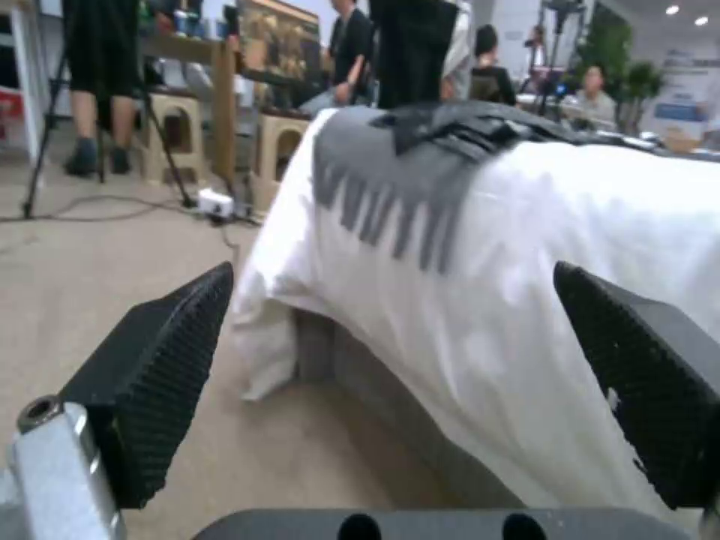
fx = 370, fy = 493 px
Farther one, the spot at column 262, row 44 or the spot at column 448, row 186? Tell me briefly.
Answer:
The spot at column 262, row 44.
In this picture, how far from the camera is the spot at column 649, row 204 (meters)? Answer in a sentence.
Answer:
It's about 0.35 metres away.
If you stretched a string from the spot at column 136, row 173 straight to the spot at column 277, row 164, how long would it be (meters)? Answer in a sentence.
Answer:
It comes to 1.00 metres.
